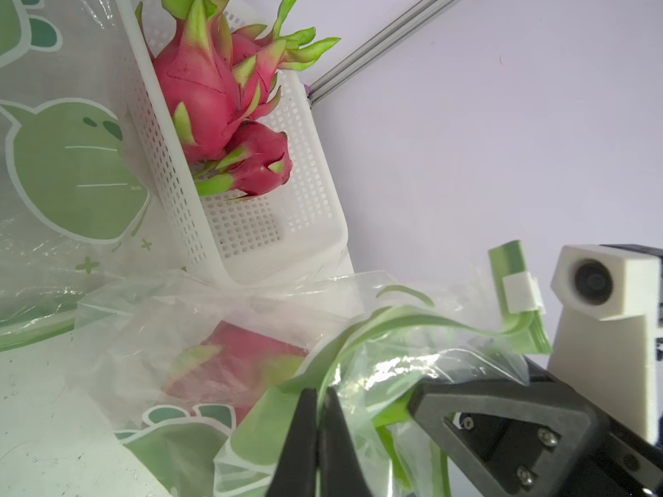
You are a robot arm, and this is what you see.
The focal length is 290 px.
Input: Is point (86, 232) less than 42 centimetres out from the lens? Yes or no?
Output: Yes
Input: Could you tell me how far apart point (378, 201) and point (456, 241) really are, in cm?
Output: 19.5
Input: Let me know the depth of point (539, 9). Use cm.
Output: 50.9
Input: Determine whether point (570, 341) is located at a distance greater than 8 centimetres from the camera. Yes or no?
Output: Yes
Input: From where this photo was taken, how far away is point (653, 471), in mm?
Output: 130
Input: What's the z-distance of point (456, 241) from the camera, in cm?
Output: 62.3
